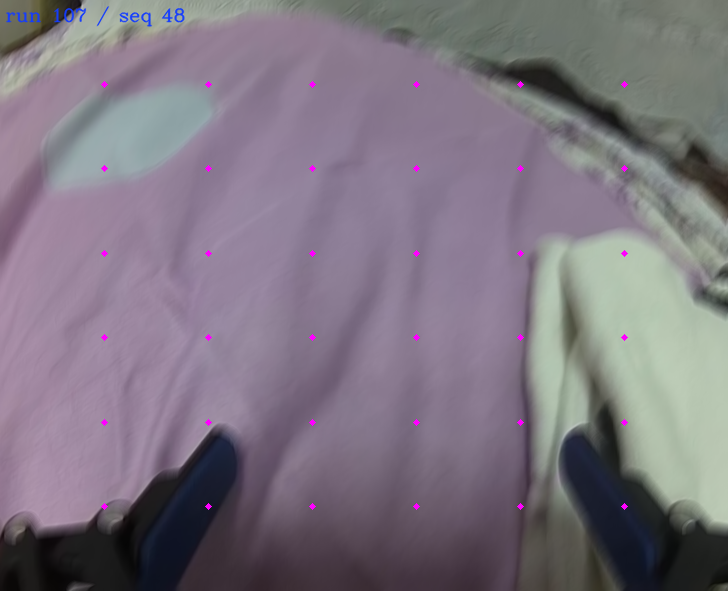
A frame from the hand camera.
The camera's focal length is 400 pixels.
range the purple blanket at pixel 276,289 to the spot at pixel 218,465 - 3.5 inches
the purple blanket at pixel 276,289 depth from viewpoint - 6.8 inches
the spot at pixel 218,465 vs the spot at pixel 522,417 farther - The spot at pixel 522,417
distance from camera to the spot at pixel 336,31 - 16.7 inches
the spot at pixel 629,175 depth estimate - 13.5 inches
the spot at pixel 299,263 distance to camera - 7.3 inches
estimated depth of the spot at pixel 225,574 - 3.8 inches
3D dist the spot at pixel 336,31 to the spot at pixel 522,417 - 19.2 inches
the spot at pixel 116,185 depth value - 8.1 inches
